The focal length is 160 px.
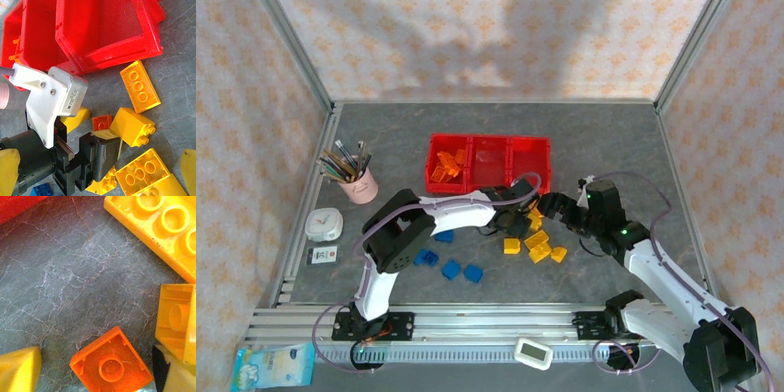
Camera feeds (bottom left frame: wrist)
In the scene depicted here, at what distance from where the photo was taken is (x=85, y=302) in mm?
92

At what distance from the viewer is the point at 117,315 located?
0.09 meters

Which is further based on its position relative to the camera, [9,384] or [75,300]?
[75,300]

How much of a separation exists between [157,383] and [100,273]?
0.06 m

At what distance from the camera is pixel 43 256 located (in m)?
0.09

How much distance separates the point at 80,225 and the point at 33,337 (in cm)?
7.0

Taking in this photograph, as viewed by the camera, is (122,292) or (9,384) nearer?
(9,384)

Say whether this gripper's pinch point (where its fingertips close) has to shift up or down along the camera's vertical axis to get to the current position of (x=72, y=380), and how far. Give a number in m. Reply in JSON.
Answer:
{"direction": "down", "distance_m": 0.017}

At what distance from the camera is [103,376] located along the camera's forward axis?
83mm

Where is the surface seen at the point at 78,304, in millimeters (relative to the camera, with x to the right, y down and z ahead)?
(-11, 6, 92)

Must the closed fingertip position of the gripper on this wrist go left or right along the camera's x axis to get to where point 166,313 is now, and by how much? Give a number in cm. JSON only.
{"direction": "right", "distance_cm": 3.7}

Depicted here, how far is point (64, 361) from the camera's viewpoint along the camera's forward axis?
0.10 m

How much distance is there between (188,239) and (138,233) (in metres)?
0.02

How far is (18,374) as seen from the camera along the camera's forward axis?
0.07m

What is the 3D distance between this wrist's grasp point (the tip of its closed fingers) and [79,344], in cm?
1.1

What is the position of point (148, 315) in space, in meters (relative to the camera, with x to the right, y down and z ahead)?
(0.029, 0.012, 0.093)

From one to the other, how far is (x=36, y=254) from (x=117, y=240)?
46 millimetres

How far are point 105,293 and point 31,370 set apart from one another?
55 millimetres

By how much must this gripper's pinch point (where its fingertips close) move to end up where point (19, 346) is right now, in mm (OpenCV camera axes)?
(-45, -4, 0)

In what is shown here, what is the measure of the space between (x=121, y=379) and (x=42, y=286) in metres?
0.07

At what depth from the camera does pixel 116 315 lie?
9.3 cm

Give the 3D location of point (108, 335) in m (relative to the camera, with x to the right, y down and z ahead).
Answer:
(0.006, 0.022, 0.085)

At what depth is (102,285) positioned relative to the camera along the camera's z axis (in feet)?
0.30

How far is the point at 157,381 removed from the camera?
0.08 metres

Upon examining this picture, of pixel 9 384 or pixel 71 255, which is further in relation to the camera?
pixel 71 255
